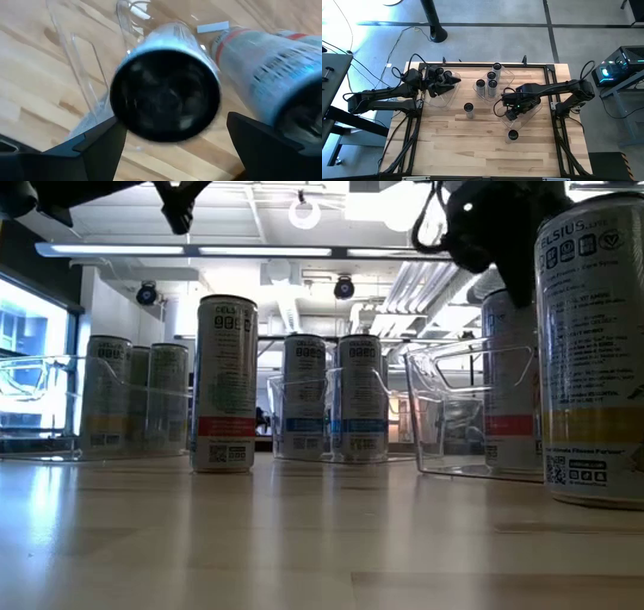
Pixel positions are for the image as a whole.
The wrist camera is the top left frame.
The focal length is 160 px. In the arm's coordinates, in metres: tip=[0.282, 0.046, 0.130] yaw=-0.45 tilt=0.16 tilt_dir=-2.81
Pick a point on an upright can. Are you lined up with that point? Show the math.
Upright can: at (165, 95)
Spot straight below the gripper: (180, 118)
Gap right in the picture ≈ -0.009 m
Gap up in the picture ≈ 0.025 m
Picture right, in the arm's axes = (cos(yaw), sin(yaw)) = (cos(-0.45), sin(-0.45)) = (0.900, -0.435)
Picture up, in the arm's axes = (-sin(yaw), cos(yaw)) = (0.435, 0.900)
Move = gap right × picture right + gap up × picture up = -0.009 × (0.900, -0.435) + 0.025 × (0.435, 0.900) = (0.003, 0.026) m
Goal = tip + move = (0.282, 0.046) + (0.003, 0.026) = (0.285, 0.072) m
Length of the move = √(0.003² + 0.026²) = 0.026 m
Lined up (within 0.02 m)? 0.026 ≥ 0.02, so no
